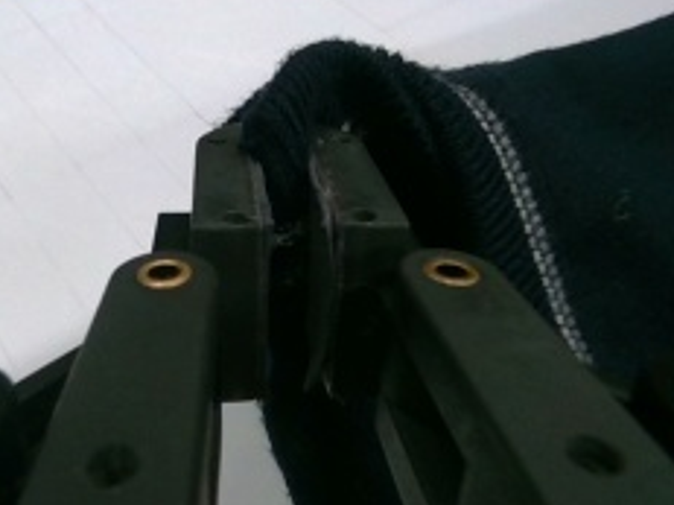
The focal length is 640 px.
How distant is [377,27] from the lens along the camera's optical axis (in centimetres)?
34.3

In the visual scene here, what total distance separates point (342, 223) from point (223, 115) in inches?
8.18

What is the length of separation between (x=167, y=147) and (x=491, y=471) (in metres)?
0.229

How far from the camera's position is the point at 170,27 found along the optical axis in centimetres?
31.6

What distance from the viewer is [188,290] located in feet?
0.245

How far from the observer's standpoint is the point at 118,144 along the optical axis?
10.23 inches

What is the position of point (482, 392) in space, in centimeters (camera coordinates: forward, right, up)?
(6.4, 1.3, -1.3)

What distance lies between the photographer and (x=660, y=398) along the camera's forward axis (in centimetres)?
6.8

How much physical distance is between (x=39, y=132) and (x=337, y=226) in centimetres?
21.6

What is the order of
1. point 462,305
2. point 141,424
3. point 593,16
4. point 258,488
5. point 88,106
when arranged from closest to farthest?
point 141,424 < point 462,305 < point 258,488 < point 88,106 < point 593,16

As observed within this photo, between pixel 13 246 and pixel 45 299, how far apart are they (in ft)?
0.090

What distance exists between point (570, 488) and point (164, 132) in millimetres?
245

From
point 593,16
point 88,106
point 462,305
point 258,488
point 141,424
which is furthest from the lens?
point 593,16

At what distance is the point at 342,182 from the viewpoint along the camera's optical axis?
0.100 m

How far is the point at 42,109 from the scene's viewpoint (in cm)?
26.5

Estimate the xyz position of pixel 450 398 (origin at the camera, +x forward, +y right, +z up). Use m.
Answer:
(0.070, 0.011, -0.015)

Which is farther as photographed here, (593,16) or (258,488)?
(593,16)

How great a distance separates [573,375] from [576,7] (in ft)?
1.225

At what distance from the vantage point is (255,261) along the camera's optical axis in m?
0.088

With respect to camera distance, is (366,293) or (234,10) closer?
(366,293)

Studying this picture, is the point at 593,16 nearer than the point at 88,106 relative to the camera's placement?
No

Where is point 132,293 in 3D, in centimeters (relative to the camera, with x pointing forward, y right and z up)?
(7.3, -2.4, -0.5)

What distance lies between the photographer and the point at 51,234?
226 mm
